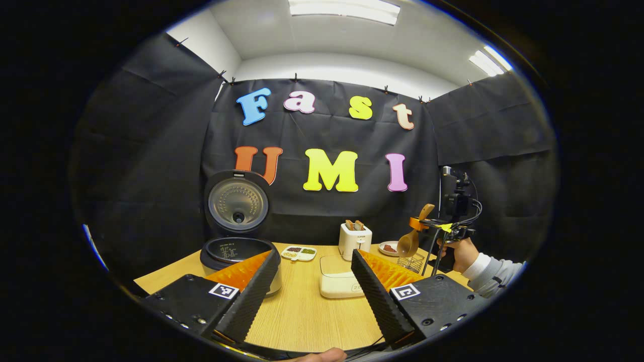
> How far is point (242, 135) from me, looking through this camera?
974 mm.
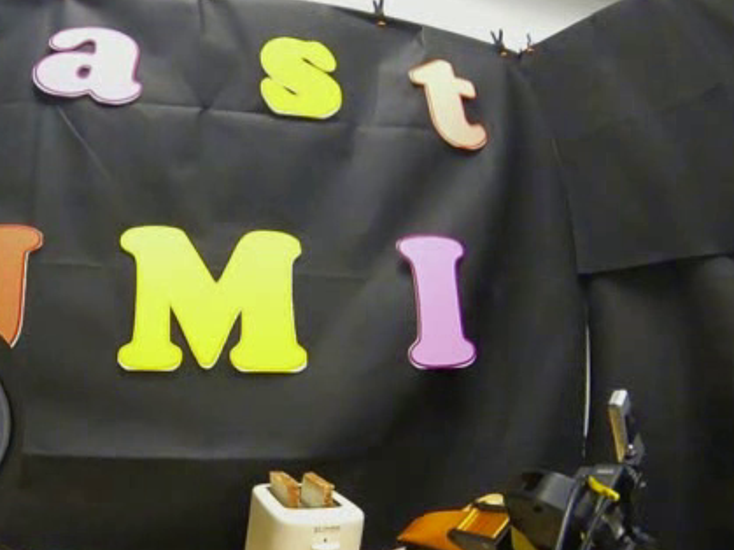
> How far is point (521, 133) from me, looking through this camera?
1282 mm.
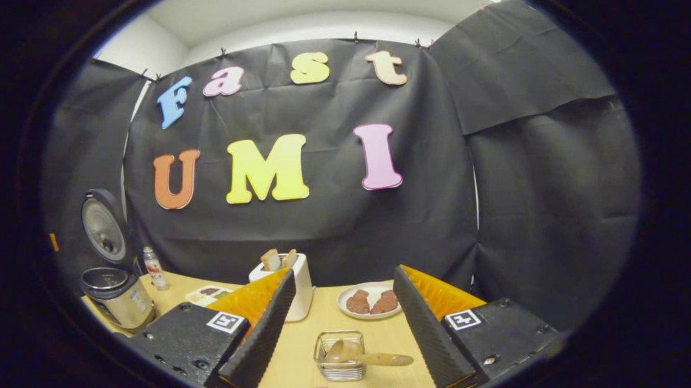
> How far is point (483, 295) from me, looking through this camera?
691 mm.
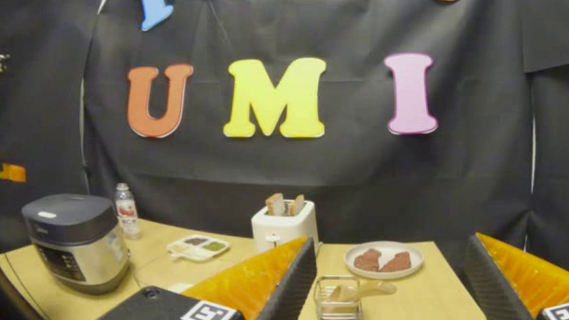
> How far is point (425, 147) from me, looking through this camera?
927 mm.
